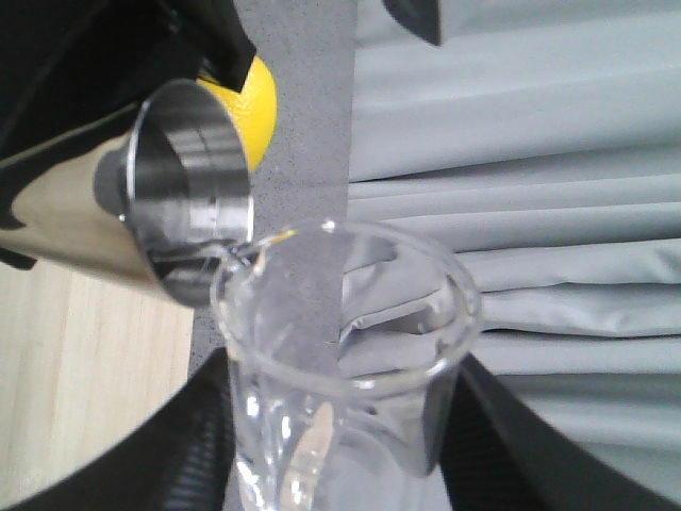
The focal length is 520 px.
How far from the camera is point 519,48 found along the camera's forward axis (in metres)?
0.655

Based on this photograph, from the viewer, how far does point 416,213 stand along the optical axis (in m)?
0.627

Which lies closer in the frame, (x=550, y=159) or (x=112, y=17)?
(x=112, y=17)

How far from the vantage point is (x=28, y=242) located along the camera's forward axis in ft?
0.359

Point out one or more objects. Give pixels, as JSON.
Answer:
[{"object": "glass beaker", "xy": [346, 361]}]

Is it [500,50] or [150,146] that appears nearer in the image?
[150,146]

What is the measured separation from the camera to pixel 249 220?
0.129 meters

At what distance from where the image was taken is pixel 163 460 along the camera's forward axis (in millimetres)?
72

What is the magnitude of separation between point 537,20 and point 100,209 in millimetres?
688

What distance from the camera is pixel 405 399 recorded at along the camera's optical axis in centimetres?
9.3

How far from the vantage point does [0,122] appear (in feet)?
0.336

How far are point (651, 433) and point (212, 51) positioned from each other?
52.4 centimetres

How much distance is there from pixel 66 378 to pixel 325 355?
15.1cm

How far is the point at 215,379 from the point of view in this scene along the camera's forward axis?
9.6 cm

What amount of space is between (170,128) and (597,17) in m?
0.680

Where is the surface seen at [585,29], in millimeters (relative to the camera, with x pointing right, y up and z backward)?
(294, 261, -640)

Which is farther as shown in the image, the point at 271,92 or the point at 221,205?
the point at 271,92

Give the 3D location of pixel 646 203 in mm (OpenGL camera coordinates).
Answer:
(308, 41, -535)
